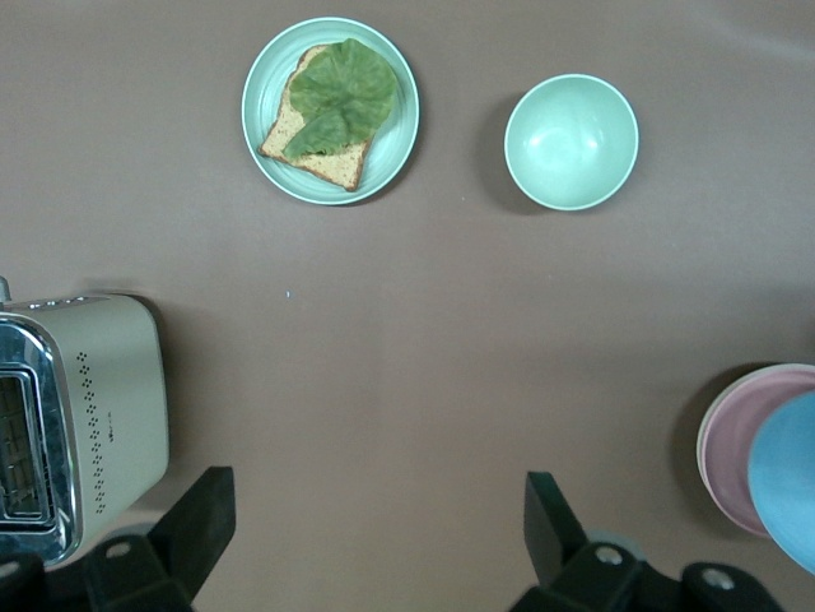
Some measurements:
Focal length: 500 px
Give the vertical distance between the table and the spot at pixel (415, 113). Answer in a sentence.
Its height is 0.018 meters.

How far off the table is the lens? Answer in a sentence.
It's 0.580 meters up.

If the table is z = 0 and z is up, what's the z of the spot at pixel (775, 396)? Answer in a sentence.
Its height is 0.033 meters.

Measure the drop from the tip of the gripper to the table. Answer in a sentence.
The tips are 0.427 meters up.

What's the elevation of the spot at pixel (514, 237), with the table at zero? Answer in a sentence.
Its height is 0.000 meters.

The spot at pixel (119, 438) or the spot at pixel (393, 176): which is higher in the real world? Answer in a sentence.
It's the spot at pixel (119, 438).

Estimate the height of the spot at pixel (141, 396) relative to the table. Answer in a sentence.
It's 0.062 meters up.

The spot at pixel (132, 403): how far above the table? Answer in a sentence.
It's 0.081 meters up.

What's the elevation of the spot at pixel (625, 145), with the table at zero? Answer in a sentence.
It's 0.038 meters up.

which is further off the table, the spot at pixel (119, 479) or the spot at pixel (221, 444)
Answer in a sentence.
It's the spot at pixel (119, 479).

